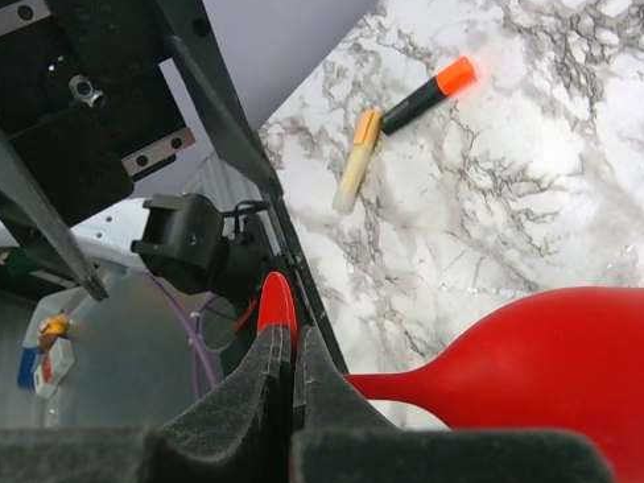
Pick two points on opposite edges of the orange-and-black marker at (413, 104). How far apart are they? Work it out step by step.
Real size ≈ 10.2 cm
Edges: (382, 125), (471, 66)
Size in the image = √((471 − 382)² + (125 − 66)²) = 107 px
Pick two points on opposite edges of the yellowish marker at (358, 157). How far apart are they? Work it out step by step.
Real size ≈ 11.7 cm
Edges: (340, 212), (374, 110)
Size in the image = √((374 − 340)² + (212 − 110)²) = 108 px
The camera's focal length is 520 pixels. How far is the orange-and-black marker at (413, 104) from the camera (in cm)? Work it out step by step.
Depth = focal length × real size / size in the image = 520 × 10.2 / 107 = 49.6 cm
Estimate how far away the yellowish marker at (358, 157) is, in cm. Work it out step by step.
Depth = focal length × real size / size in the image = 520 × 11.7 / 108 = 56.3 cm
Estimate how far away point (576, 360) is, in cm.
16.2
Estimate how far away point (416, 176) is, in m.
0.500
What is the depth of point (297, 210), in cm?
60.8
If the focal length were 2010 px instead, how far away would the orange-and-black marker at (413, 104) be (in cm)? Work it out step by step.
Depth = focal length × real size / size in the image = 2010 × 10.2 / 107 = 191.6 cm
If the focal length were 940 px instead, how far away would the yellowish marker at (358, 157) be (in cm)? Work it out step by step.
Depth = focal length × real size / size in the image = 940 × 11.7 / 108 = 101.8 cm
